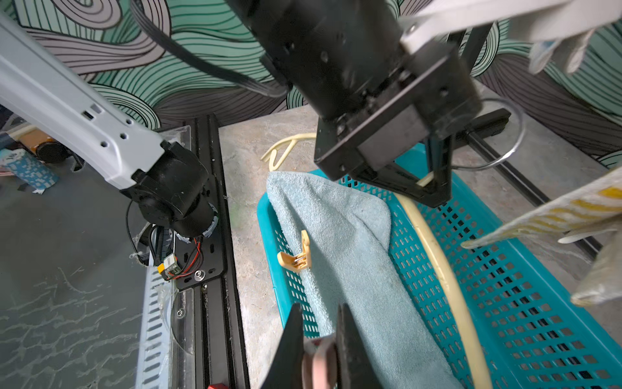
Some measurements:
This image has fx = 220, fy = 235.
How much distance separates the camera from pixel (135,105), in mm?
roughly 485 millimeters
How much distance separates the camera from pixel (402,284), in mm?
roughly 296 millimeters
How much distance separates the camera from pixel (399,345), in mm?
roughly 249 millimeters
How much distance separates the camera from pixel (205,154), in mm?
roughly 477 millimeters
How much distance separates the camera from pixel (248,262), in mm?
roughly 346 millimeters
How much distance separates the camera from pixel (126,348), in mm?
roughly 284 millimeters
